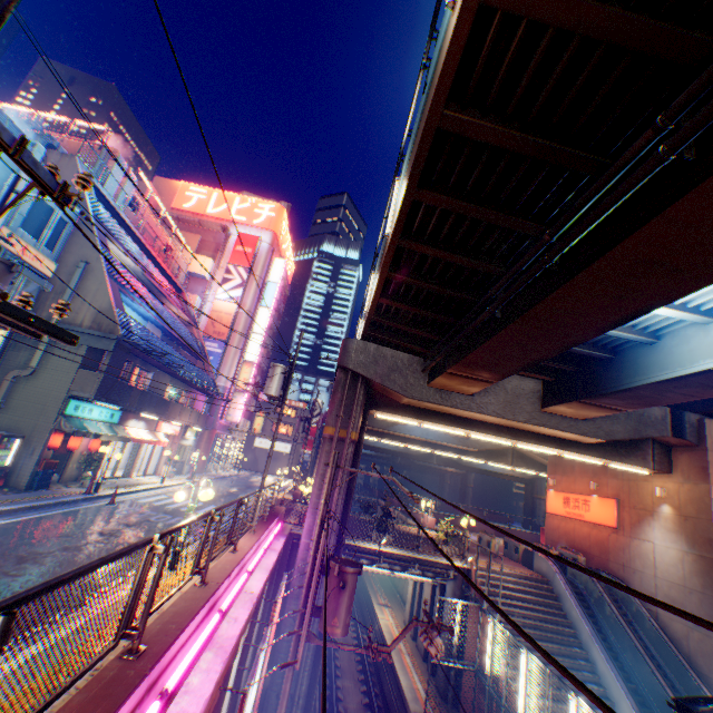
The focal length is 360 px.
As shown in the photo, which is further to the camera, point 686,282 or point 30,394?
point 30,394

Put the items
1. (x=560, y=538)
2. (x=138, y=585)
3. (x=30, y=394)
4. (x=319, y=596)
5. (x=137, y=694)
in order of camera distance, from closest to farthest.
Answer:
(x=137, y=694)
(x=138, y=585)
(x=319, y=596)
(x=30, y=394)
(x=560, y=538)

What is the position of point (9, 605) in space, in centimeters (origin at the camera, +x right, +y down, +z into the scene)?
(-237, 170, 244)

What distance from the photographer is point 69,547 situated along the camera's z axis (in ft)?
34.0

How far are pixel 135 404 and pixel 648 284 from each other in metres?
22.4

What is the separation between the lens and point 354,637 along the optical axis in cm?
2433

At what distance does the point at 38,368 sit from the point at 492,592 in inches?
930

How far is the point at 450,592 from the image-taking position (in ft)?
61.8

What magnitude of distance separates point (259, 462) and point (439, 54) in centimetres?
6137

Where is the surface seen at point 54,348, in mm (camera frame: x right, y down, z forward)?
(-14225, -393, 16766)

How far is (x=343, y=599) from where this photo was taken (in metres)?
9.20

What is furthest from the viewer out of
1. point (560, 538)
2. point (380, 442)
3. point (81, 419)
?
point (380, 442)

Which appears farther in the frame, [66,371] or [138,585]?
[66,371]

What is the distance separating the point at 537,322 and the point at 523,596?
15.2m

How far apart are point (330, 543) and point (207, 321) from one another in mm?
30821

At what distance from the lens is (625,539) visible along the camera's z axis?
19.5 metres

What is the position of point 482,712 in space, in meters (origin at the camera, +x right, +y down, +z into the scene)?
(5.21, 14.66, 14.69)

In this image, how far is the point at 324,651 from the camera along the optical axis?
143 inches

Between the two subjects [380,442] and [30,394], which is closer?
[30,394]

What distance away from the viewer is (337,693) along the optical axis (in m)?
17.8

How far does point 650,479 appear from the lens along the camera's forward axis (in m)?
18.8

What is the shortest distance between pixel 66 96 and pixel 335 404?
7488 centimetres

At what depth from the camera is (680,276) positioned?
20.5 feet
